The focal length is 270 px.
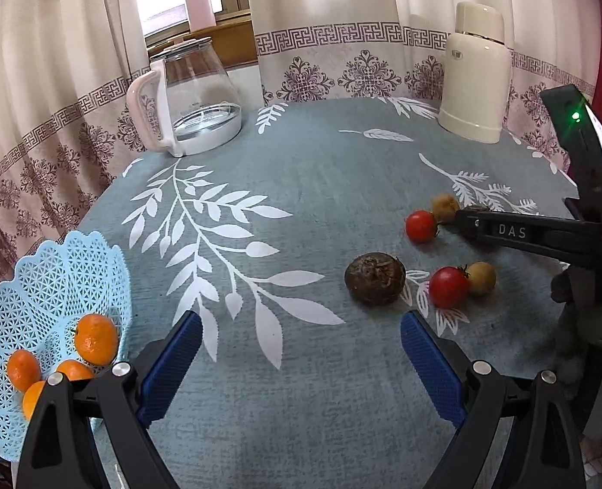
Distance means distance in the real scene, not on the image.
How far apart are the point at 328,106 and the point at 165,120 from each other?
299mm

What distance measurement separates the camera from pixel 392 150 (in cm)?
32.1

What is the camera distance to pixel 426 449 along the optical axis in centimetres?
10.0

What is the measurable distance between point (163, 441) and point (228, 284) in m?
0.130

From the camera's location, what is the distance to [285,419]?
12.6cm

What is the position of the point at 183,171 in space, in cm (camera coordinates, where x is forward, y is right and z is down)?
(34.7, -17.0, -10.5)

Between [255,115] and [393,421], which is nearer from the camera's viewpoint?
[393,421]

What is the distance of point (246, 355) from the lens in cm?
15.9

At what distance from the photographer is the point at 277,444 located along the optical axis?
0.115 metres

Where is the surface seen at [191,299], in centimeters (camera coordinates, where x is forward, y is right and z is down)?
(19.4, -8.6, 4.3)

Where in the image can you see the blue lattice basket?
(43,277)

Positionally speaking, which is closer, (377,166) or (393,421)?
(393,421)

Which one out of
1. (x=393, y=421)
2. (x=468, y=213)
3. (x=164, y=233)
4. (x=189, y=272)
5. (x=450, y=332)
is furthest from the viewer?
(x=164, y=233)

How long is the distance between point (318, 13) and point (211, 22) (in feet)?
0.829

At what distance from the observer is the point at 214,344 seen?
0.542 feet

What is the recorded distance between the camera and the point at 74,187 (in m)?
0.573

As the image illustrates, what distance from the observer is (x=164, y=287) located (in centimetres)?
20.4

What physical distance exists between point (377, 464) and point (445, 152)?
35.8cm
